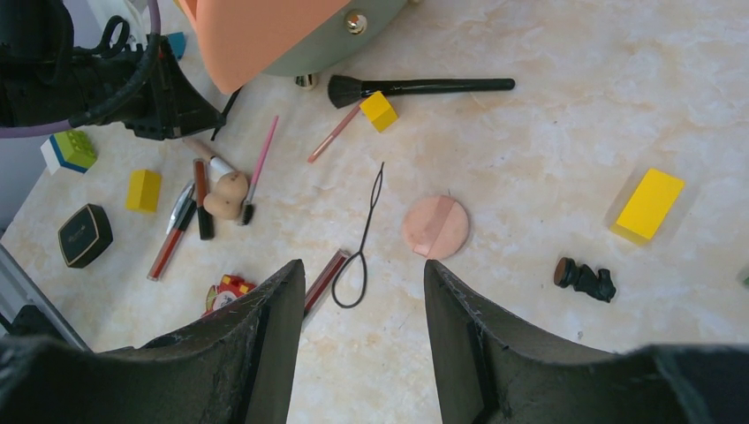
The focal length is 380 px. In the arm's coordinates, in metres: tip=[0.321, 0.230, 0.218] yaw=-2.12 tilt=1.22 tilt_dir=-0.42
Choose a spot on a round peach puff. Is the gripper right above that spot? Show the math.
Round peach puff: at (435, 228)
Spot straight below the gripper: (446, 309)
Gap right in the image ≈ -0.005 m
Gap up in the image ≈ 0.069 m
Image right, in the arm's axes = (cos(yaw), sin(yaw)) = (cos(-2.12), sin(-2.12)) = (-0.522, -0.853)
Image up, in the arm's axes = (-sin(yaw), cos(yaw)) = (0.853, -0.522)
Move = gap right × image right + gap up × image up = -0.005 × (-0.522, -0.853) + 0.069 × (0.853, -0.522) = (0.061, -0.032) m
Target = tip + move = (0.321, 0.230) + (0.061, -0.032) = (0.382, 0.198) m
Distance to move = √(0.061² + (-0.032)²) = 0.069 m
Lined up (within 0.02 m)? 0.069 ≥ 0.02, so no
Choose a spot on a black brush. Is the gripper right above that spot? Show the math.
Black brush: at (414, 87)
Spot straight below the gripper: (446, 309)
Gap right in the image ≈ -0.015 m
Gap up in the image ≈ 0.216 m
Image right, in the arm's axes = (cos(yaw), sin(yaw)) = (cos(-2.12), sin(-2.12)) = (-0.522, -0.853)
Image up, in the arm's axes = (-sin(yaw), cos(yaw)) = (0.853, -0.522)
Move = gap right × image right + gap up × image up = -0.015 × (-0.522, -0.853) + 0.216 × (0.853, -0.522) = (0.192, -0.100) m
Target = tip + move = (0.321, 0.230) + (0.192, -0.100) = (0.513, 0.130) m
Distance to move = √(0.192² + (-0.100)²) = 0.216 m
Lined up (within 0.02 m)? 0.216 ≥ 0.02, so no
